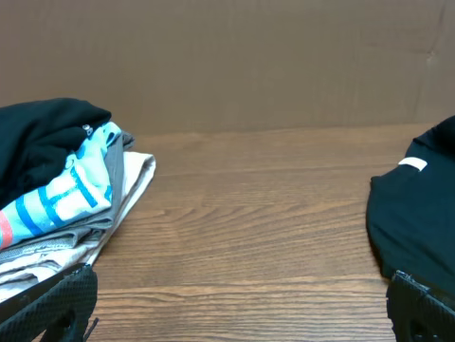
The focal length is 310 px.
Should the hand be moved left or right to match up with the black fabric at x=9, y=143? Tell me briefly.
From the hand's current position, the black fabric at x=9, y=143 is to the left.

Does the TCP fall short of the black fabric at x=9, y=143 after 30 cm along its heading?
no

